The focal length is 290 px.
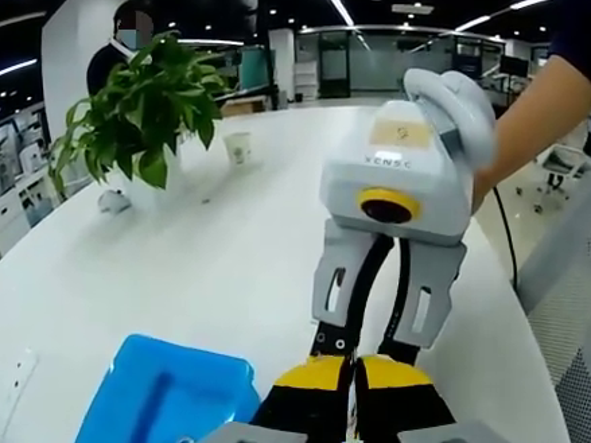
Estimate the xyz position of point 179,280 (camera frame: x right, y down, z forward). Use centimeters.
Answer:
(-15.4, 7.5, 34.6)

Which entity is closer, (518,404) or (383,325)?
(518,404)

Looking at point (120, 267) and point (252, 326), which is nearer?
point (252, 326)

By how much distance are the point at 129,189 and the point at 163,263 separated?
0.285 metres

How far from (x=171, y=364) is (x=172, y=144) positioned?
1.293ft

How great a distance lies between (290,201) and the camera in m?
0.502

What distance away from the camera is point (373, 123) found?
0.385 ft

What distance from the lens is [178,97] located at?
42.9cm

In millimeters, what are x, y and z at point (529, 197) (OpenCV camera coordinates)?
(1993, -232, 1829)

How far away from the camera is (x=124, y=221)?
53.7 cm

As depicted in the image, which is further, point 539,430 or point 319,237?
point 319,237

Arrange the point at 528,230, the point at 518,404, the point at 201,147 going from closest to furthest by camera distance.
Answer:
1. the point at 518,404
2. the point at 201,147
3. the point at 528,230

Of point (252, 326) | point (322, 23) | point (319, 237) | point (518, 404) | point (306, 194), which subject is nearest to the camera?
point (518, 404)

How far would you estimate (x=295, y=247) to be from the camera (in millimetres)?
378

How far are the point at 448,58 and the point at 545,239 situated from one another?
19.968 ft

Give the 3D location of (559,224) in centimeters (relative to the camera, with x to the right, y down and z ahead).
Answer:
(26.8, 0.1, 19.8)

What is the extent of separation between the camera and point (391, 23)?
4.566m

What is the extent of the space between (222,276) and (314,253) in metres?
0.120

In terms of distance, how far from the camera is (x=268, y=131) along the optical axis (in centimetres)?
106.9

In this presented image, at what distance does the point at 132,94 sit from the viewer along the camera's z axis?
0.381m

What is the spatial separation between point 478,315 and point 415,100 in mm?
221

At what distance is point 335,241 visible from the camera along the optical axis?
0.174 meters

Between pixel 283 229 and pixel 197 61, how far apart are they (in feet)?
1.209
